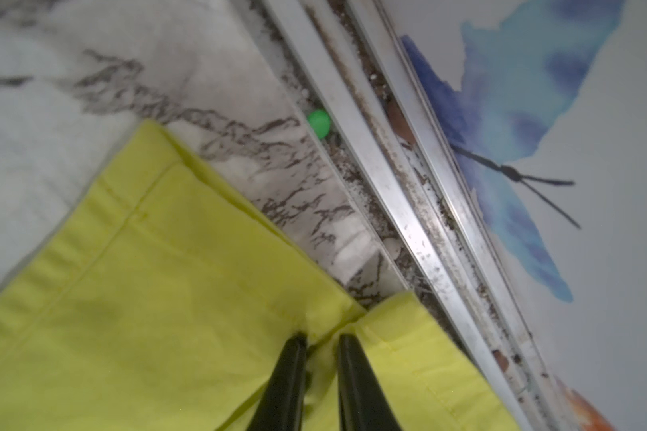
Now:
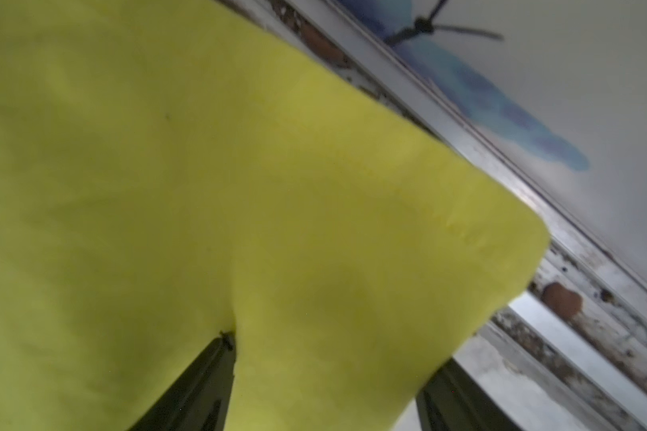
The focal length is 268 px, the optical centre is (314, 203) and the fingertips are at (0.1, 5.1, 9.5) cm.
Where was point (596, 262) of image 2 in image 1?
[523, 339]
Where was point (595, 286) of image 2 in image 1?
[513, 351]
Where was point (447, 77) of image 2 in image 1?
[496, 204]
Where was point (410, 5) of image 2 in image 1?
[513, 159]
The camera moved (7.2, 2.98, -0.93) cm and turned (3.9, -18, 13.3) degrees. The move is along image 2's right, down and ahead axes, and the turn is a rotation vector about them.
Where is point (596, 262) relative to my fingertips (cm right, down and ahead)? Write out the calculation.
Match in image 1: (523, 339)
Lens distortion: small
Corrected for the turn = (523, 339) rotated by (-3.9, 18, -13.3) degrees = (775, 340)
Shift in x = 775 − 596 = 179 px
Pixels from centre = 775 − 314 = 461 px
Depth = (focal length × move right − pixels from centre × move ahead) / shift = (268 × 7.2 − 461 × (-0.93)) / 179 = (1929.6 − (-428.73)) / 179 = 2358.33 / 179 = 13.2 cm
Right of the camera ≈ 14.0 cm
Down from the camera ≈ 2.7 cm
From the fingertips = (right, down, depth) − fingertips = (14.0, 2.7, 13.2) − (0.1, 5.1, 9.5) = (13.9, -2.4, 3.7) cm
Between the fingers? no
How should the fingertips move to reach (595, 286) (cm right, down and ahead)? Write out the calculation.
Match in image 1: (513, 351)
Lens distortion: small
Corrected for the turn = (513, 351) rotated by (-3.9, 18, -13.3) degrees = (761, 359)
Shift in x = 761 − 595 = 166 px
Pixels from centre = 761 − 314 = 447 px
Depth = (focal length × move right − pixels from centre × move ahead) / shift = (268 × 7.2 − 447 × (-0.93)) / 166 = (1929.6 − (-415.71)) / 166 = 2345.31 / 166 = 14.1 cm
Right of the camera ≈ 14.8 cm
Down from the camera ≈ 4.1 cm
From the fingertips = (right, down, depth) − fingertips = (14.8, 4.1, 14.1) − (0.1, 5.1, 9.5) = (14.7, -1.0, 4.6) cm
Between the fingers? no
